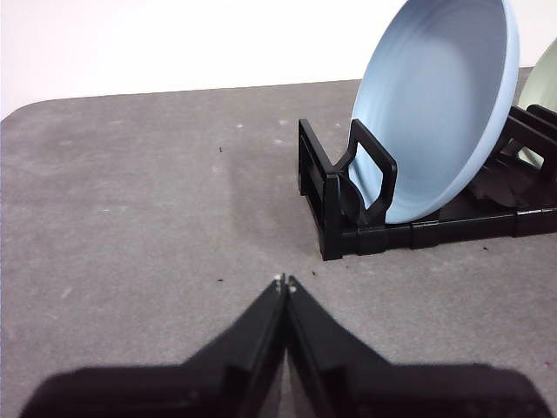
**Question:** In three-dimensional space, how far apart are the spot at pixel x=531, y=125 and the blue plate at x=439, y=108?
1: 3.1 inches
2: 2.1 inches
3: 1.5 inches
4: 4.4 inches
**Answer:** 4: 4.4 inches

**Question:** Find out if the spot at pixel x=307, y=313 is farther than 6 inches from the camera
1: No
2: Yes
**Answer:** 1: No

**Question:** Tell me whether the spot at pixel x=483, y=98 is closer to the camera than the blue plate at x=439, y=108.
1: No
2: Yes
**Answer:** 2: Yes

**Question:** Any idea how far the spot at pixel x=63, y=117 is from the spot at pixel x=339, y=106?
1: 17.1 inches
2: 9.1 inches
**Answer:** 1: 17.1 inches

